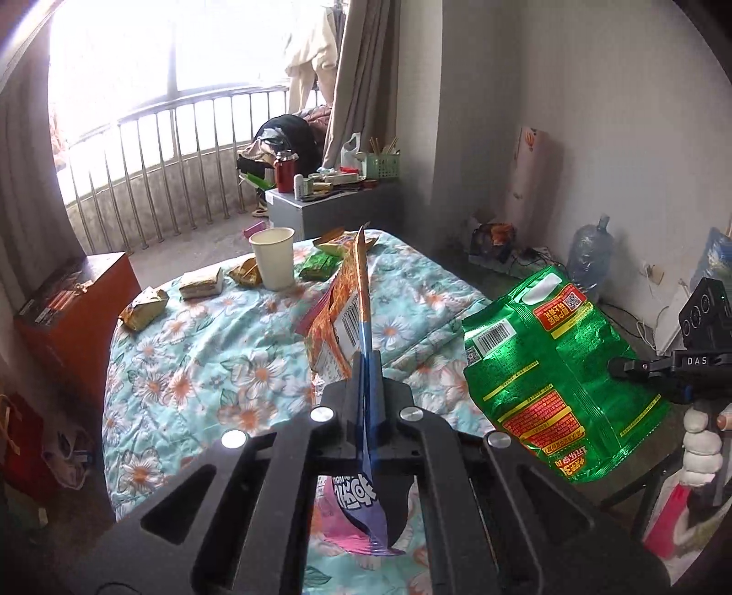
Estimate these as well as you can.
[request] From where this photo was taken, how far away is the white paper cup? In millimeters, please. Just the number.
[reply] 385
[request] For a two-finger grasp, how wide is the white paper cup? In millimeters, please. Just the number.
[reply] 59
